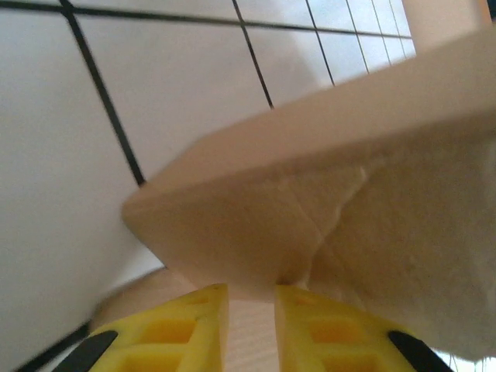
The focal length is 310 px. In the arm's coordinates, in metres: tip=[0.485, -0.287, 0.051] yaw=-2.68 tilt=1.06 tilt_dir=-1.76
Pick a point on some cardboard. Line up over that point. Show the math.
Cardboard: pixel (352, 193)
Spot straight below the gripper: (180, 296)
Offset right in the picture ≈ -0.016 m (measured in the arm's xy plane; from this camera angle, the point appears right of the landing spot)
Offset up in the picture ≈ 0.022 m
Picture right, in the arm's axes = (cos(yaw), sin(yaw)) = (cos(-2.68), sin(-2.68)) = (-0.895, -0.445)
Picture up, in the arm's axes = (-sin(yaw), cos(yaw)) = (0.445, -0.895)
Move = offset right × picture right + offset up × picture up = -0.016 × (-0.895, -0.445) + 0.022 × (0.445, -0.895) = (0.024, -0.013) m
Target = tip + move = (0.485, -0.287) + (0.024, -0.013) = (0.509, -0.300) m
Length of the move = √(0.024² + (-0.013)²) = 0.027 m
Already lined up (within 0.02 m)? 0.027 ≥ 0.02, so no
